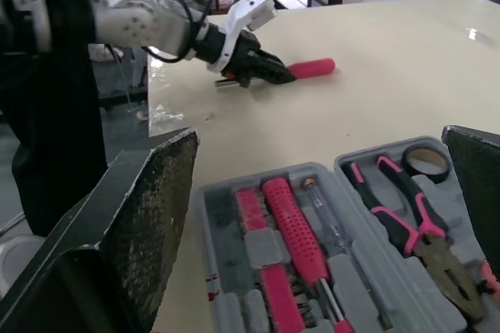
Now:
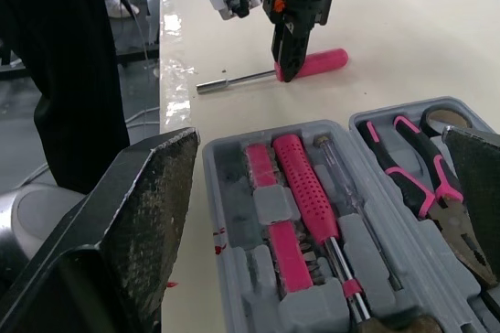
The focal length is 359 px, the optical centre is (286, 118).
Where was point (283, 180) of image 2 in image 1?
[273, 223]
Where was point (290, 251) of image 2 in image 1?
[282, 294]
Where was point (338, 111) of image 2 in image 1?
[323, 154]
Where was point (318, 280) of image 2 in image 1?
[310, 322]
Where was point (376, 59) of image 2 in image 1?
[357, 101]
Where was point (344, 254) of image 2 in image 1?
[334, 295]
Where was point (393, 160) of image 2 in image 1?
[377, 200]
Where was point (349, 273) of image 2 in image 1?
[340, 314]
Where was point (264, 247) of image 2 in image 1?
[256, 291]
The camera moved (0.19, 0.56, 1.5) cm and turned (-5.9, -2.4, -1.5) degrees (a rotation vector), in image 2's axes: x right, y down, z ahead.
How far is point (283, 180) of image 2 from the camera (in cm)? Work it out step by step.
In image 1: (273, 223)
Lens distortion: small
Without the rotation = (273, 223) rotated by (5.9, 2.4, 1.5) degrees = (286, 184)
Parallax in y = 184 - 180 = 4 px, too small to triangulate
Depth by eye ≈ 27.4 cm
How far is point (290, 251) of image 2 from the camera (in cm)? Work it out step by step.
In image 1: (282, 294)
Lens distortion: small
Without the rotation = (282, 294) rotated by (5.9, 2.4, 1.5) degrees = (293, 250)
Parallax in x = 293 - 290 = 3 px, too small to triangulate
Depth by eye ≈ 22.5 cm
